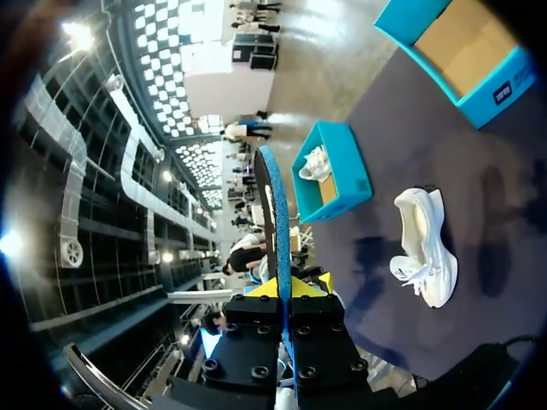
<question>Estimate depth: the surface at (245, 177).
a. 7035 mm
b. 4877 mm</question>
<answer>a</answer>
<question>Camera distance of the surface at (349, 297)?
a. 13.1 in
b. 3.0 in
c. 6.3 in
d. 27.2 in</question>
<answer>d</answer>
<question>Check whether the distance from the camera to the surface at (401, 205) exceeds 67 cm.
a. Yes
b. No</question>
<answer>b</answer>
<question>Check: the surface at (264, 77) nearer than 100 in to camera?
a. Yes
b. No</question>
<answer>b</answer>
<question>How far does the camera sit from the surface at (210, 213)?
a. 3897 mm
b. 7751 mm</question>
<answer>b</answer>
